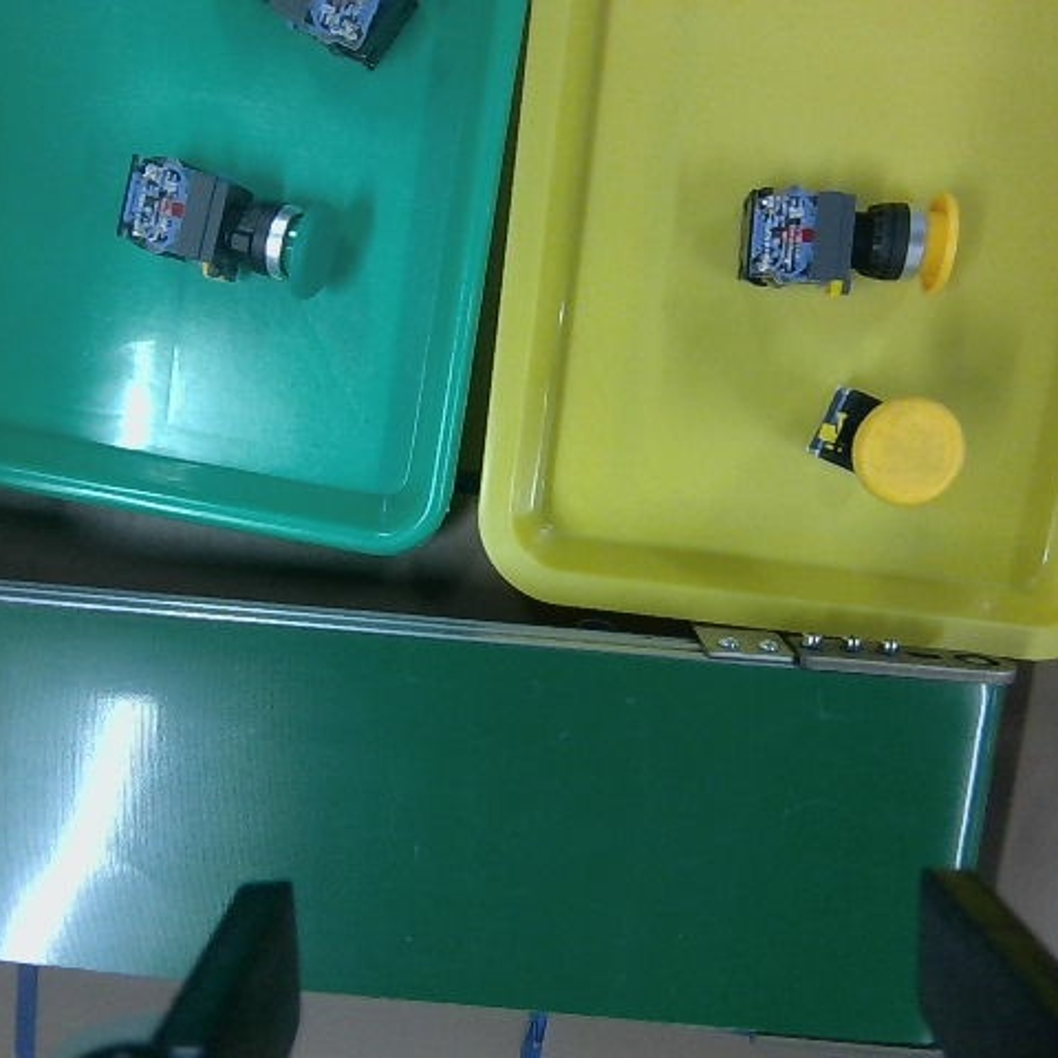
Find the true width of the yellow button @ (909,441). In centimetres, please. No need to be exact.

roughly 4 cm

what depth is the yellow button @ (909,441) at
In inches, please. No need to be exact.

roughly 14 in

